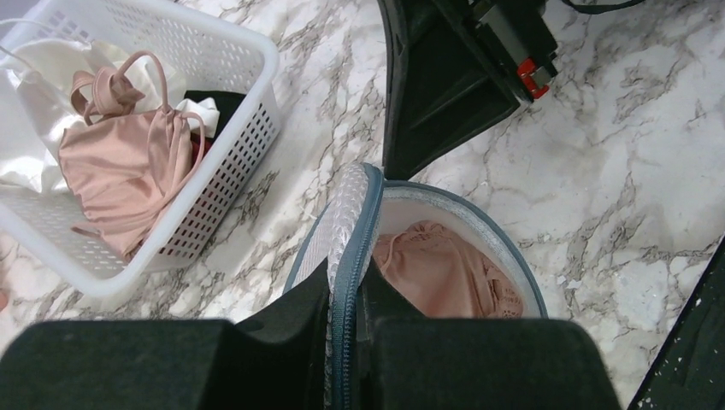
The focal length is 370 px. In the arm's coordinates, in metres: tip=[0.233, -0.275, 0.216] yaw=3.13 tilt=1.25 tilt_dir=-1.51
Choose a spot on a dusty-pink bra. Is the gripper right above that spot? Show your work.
Dusty-pink bra: at (436, 273)
Spot straight below the gripper: (405, 309)
Gap right in the image ≈ 0.032 m
Gap up in the image ≈ 0.006 m
Image right, in the arm's axes = (cos(yaw), sin(yaw)) = (cos(3.13), sin(3.13)) = (-1.000, 0.012)
Image up, in the arm's axes = (-sin(yaw), cos(yaw)) = (-0.012, -1.000)
Move = gap right · image right + gap up · image up = 0.032 · (-1.000, 0.012) + 0.006 · (-0.012, -1.000) = (-0.032, -0.006) m
Goal = tip + move = (0.233, -0.275) + (-0.032, -0.006) = (0.201, -0.281) m
Length of the move = √((-0.032)² + (-0.006)²) = 0.033 m
Lined up (within 0.02 m)? 0.033 ≥ 0.02, so no
